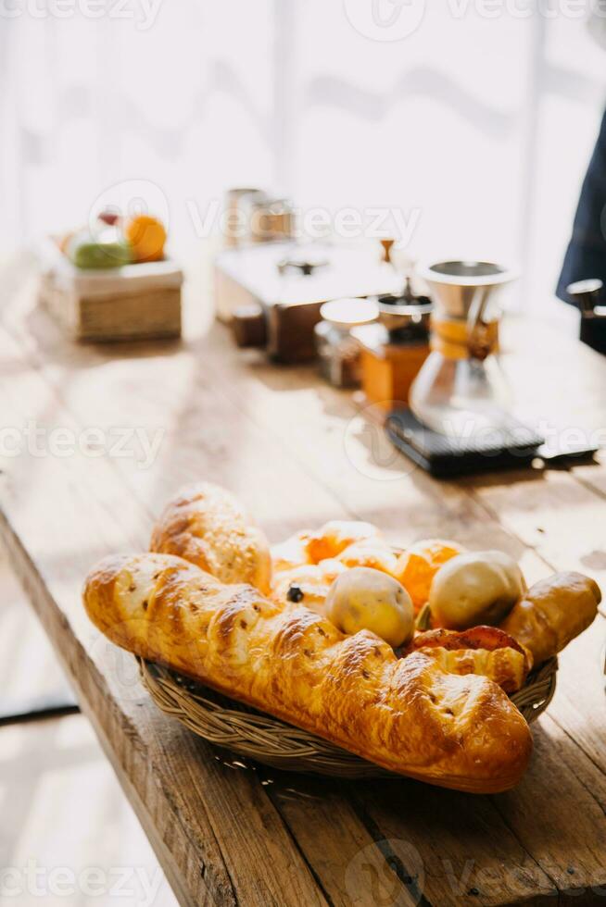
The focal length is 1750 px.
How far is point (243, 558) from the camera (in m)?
1.44
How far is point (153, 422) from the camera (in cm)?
208.0
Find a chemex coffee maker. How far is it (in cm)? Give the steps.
Position in the image: (462, 379)
Edge pixels: (460, 472), (464, 261)
Span in the image = √((464 - 460)² + (472 - 261)²) = 211 px
Actual span ≈ 23.2 cm
Depth = focal length × actual span / span in the image = 1750 × 23.2 / 211 = 192.4 cm
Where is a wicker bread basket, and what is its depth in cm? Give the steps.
Position in the image: (284, 736)
Edge pixels: (154, 699), (536, 717)
Span in the image = √((536 - 154)² + (717 - 699)²) = 382 px
Actual span ≈ 28.3 cm
Depth = focal length × actual span / span in the image = 1750 × 28.3 / 382 = 129.6 cm
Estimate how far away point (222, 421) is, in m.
2.08
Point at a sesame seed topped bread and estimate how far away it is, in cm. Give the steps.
Position in the image: (214, 536)
Edge pixels: (167, 505), (271, 573)
Span in the image = √((271 - 167)² + (573 - 505)²) = 124 px
Actual span ≈ 10.3 cm
Depth = focal length × actual span / span in the image = 1750 × 10.3 / 124 = 145.4 cm
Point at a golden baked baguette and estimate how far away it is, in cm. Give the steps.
Position in the image: (313, 673)
Edge pixels: (87, 580), (524, 762)
Span in the image = √((524 - 87)² + (762 - 580)²) = 473 px
Actual span ≈ 34.2 cm
Depth = focal length × actual span / span in the image = 1750 × 34.2 / 473 = 126.5 cm
